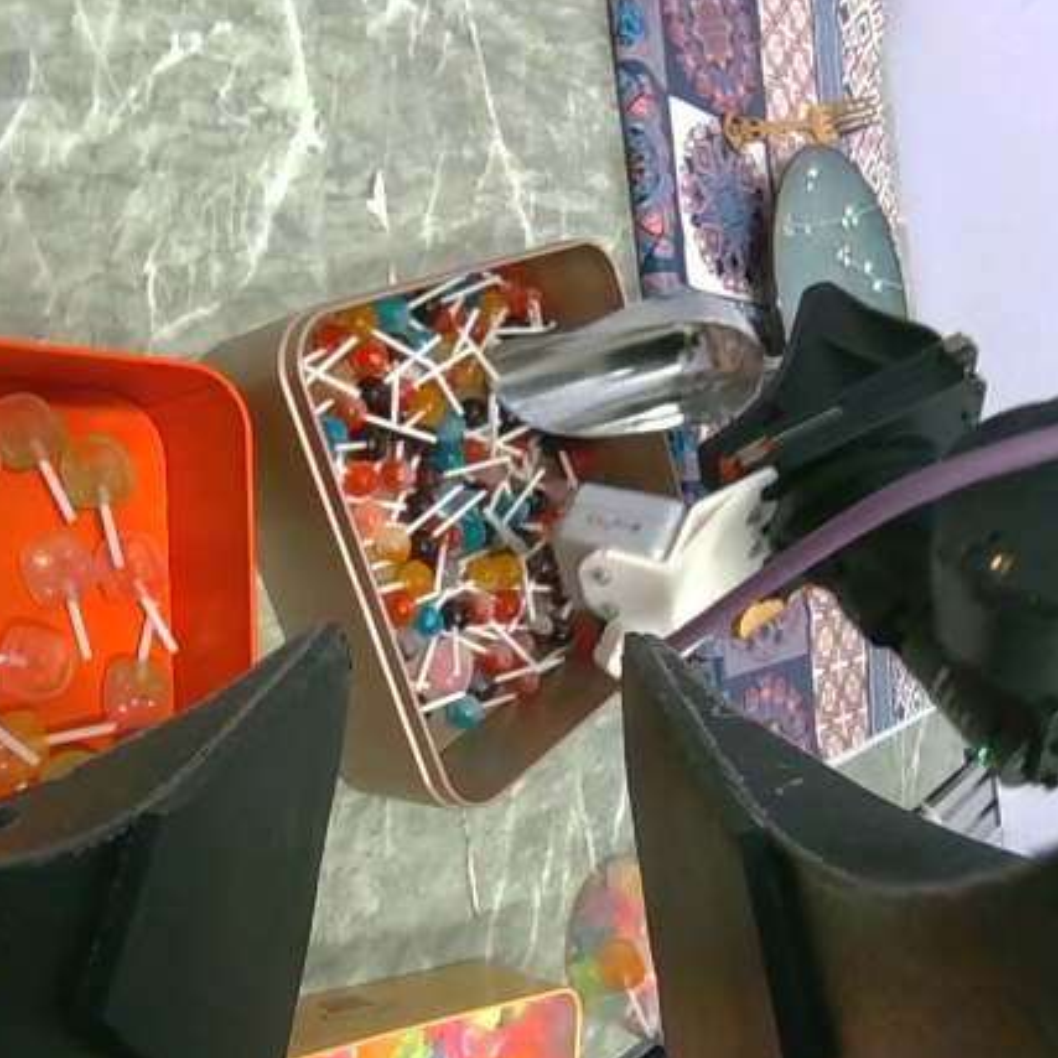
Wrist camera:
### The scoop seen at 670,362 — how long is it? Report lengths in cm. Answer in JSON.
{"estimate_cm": 11.3}

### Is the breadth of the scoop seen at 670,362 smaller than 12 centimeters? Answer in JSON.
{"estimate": true}

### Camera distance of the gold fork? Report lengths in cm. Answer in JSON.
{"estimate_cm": 73.0}

